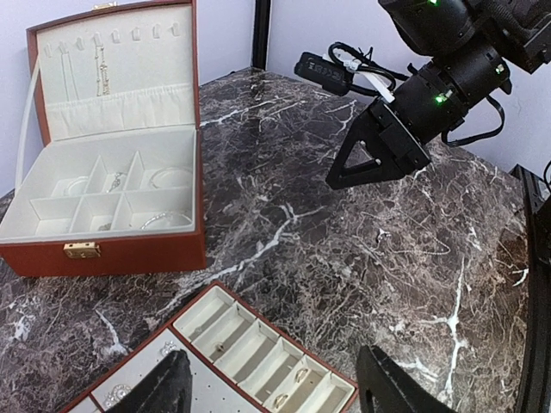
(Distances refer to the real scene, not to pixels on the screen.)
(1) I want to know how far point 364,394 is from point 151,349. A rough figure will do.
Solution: 18 centimetres.
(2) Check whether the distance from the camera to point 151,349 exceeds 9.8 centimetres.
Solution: Yes.
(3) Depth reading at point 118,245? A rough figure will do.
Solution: 24 centimetres.
